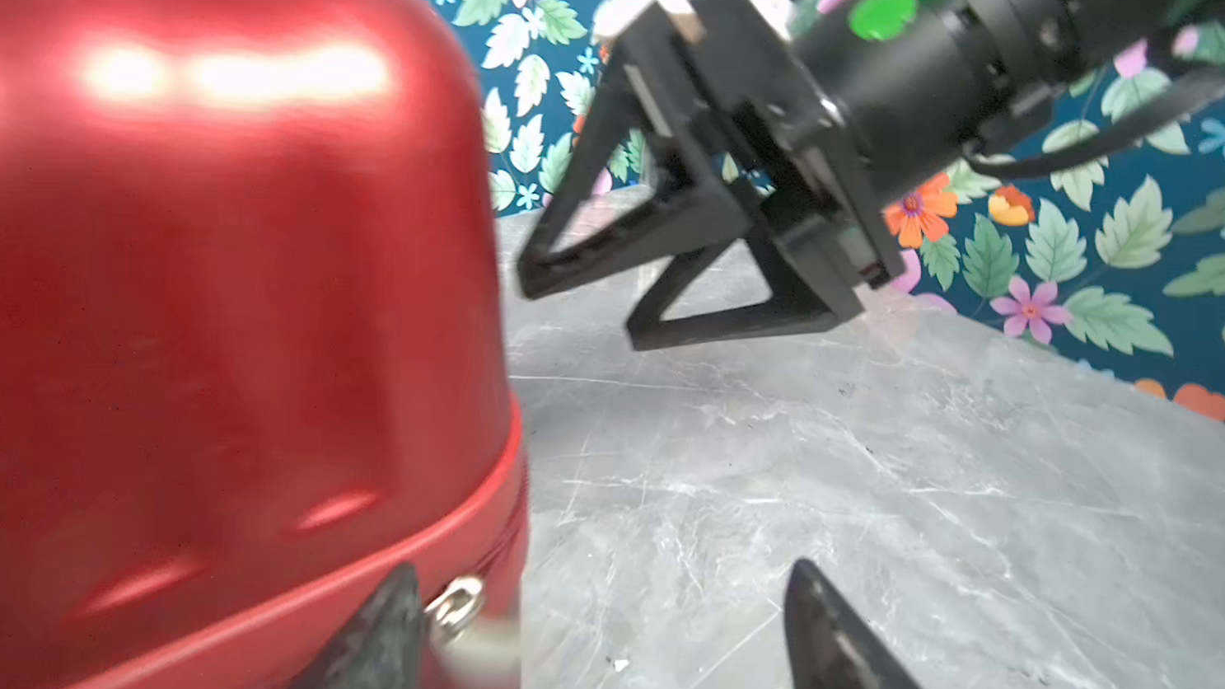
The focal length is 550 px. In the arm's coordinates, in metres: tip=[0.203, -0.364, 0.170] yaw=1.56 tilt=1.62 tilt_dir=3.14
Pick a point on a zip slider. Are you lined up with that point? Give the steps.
Zip slider: pixel (471, 639)
Spot straight below the gripper: below the picture
Error right in the picture ≈ -0.032 m
Error up in the picture ≈ 0.026 m
Picture right, in the arm's axes = (cos(yaw), sin(yaw)) = (cos(1.56), sin(1.56)) = (0.011, 1.000)
Picture up, in the arm's axes = (-sin(yaw), cos(yaw)) = (-1.000, 0.011)
Move = error right · picture right + error up · picture up = -0.032 · (0.011, 1.000) + 0.026 · (-1.000, 0.011) = (-0.026, -0.032) m
New position = tip + move = (0.203, -0.364) + (-0.026, -0.032) = (0.177, -0.396) m
Distance to move = √((-0.026)² + (-0.032)²) = 0.041 m
Lined up (within 0.02 m)? 0.041 ≥ 0.02, so no
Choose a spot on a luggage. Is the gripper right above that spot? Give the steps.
Luggage: pixel (180, 400)
Spot straight below the gripper: below the picture
Error right in the picture ≈ -0.069 m
Error up in the picture ≈ 0.007 m
Picture right, in the arm's axes = (cos(yaw), sin(yaw)) = (cos(1.56), sin(1.56)) = (0.011, 1.000)
Picture up, in the arm's axes = (-sin(yaw), cos(yaw)) = (-1.000, 0.011)
Move = error right · picture right + error up · picture up = -0.069 · (0.011, 1.000) + 0.007 · (-1.000, 0.011) = (-0.008, -0.069) m
New position = tip + move = (0.203, -0.364) + (-0.008, -0.069) = (0.195, -0.433) m
Distance to move = √((-0.008)² + (-0.069)²) = 0.069 m
Lined up (within 0.02 m)? 0.069 ≥ 0.02, so no
